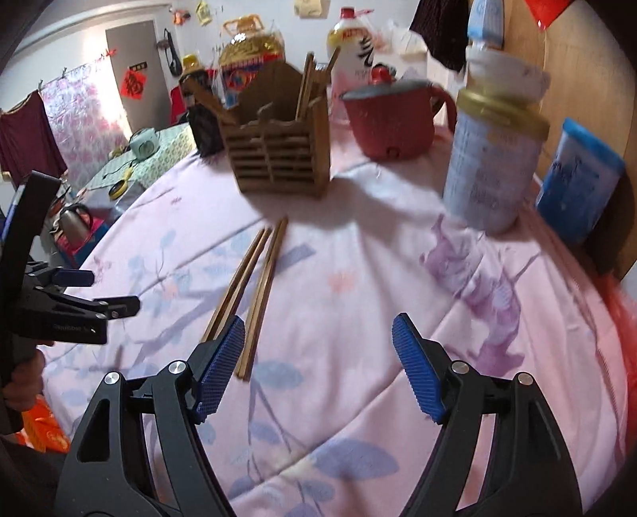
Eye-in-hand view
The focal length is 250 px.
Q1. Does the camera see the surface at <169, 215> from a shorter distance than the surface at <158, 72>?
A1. yes

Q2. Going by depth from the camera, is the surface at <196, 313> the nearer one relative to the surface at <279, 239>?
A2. yes

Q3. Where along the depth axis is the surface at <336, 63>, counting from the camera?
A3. 411 millimetres

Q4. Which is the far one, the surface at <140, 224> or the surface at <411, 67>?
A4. the surface at <411, 67>

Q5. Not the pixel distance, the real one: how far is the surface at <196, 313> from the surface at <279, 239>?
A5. 131 millimetres

